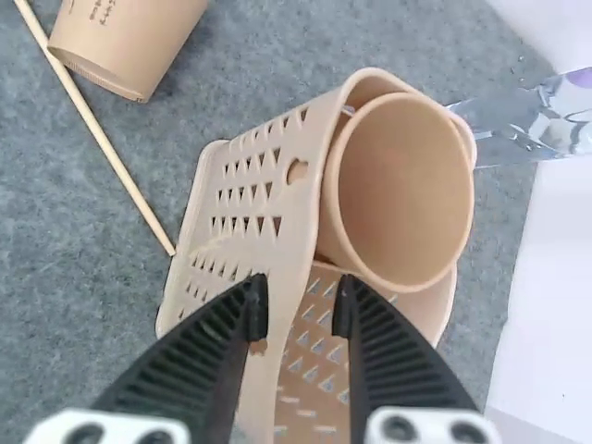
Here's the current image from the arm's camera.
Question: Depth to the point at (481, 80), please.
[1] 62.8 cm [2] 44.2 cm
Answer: 2

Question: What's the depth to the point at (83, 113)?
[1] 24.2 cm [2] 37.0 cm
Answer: 1

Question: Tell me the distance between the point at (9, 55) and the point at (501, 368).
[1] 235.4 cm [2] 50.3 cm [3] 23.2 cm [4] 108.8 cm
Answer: 2

